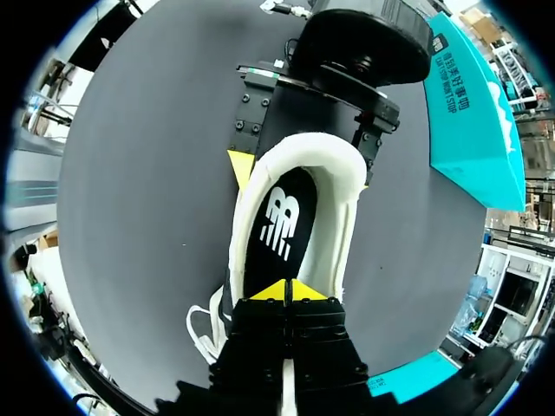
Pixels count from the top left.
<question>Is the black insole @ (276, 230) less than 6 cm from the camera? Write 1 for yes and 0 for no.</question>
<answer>0</answer>
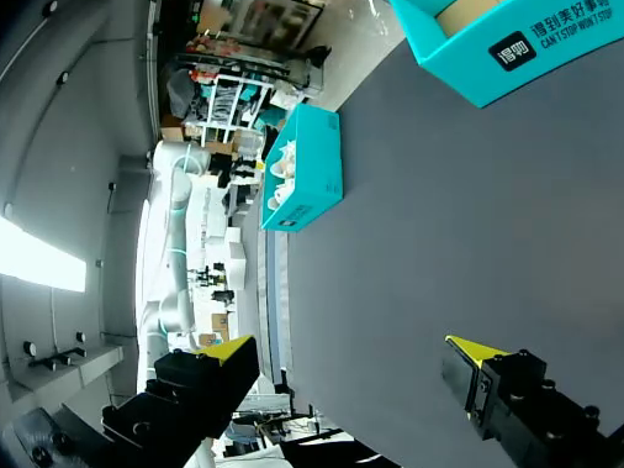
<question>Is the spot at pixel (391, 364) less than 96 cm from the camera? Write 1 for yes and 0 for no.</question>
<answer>1</answer>
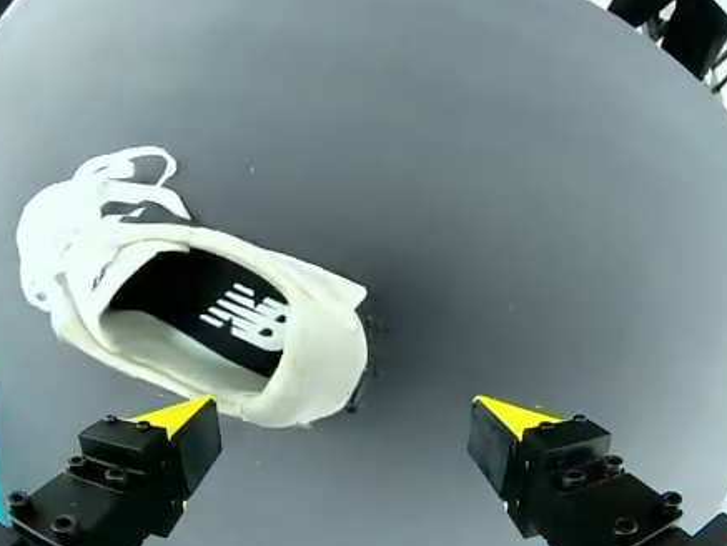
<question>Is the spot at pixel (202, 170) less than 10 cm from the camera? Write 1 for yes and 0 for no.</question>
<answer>0</answer>
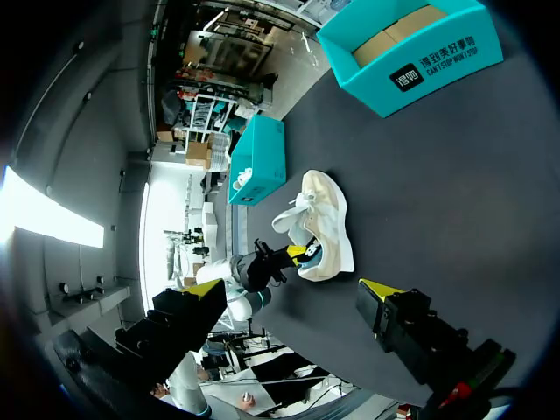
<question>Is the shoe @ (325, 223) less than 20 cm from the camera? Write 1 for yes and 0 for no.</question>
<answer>0</answer>
